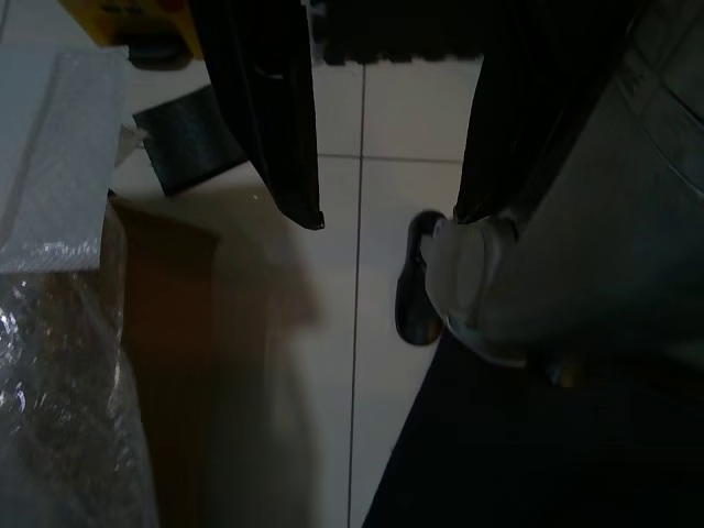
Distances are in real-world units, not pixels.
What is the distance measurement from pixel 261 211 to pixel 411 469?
1.318ft

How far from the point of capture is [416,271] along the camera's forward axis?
598 millimetres

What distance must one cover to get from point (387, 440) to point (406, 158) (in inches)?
15.42

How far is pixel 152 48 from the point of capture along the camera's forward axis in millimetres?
613

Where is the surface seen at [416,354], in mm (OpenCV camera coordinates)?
(87, 112, 593)

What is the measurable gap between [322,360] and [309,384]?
0.118 feet

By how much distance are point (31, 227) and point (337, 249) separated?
0.410 m

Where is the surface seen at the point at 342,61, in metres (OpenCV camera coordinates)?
(-0.014, -0.312, 0.640)

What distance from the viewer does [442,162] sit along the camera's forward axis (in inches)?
24.83

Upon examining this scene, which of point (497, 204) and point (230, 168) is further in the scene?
point (230, 168)

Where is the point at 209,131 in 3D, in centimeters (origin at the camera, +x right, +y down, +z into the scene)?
(-20.0, -19.8, 60.9)

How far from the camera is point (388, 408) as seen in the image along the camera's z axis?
581 millimetres

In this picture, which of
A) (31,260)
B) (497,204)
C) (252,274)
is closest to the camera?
(497,204)

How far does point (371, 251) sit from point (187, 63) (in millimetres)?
381

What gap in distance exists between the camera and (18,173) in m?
0.222

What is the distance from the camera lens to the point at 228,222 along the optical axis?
60.1 cm

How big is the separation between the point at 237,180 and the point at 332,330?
0.813 feet

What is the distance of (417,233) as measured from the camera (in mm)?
603

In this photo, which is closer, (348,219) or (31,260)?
(31,260)

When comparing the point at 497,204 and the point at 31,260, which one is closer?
the point at 497,204

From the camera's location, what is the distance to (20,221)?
0.714 feet

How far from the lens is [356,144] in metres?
0.627

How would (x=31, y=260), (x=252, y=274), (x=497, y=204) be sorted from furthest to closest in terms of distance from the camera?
(x=252, y=274) → (x=31, y=260) → (x=497, y=204)
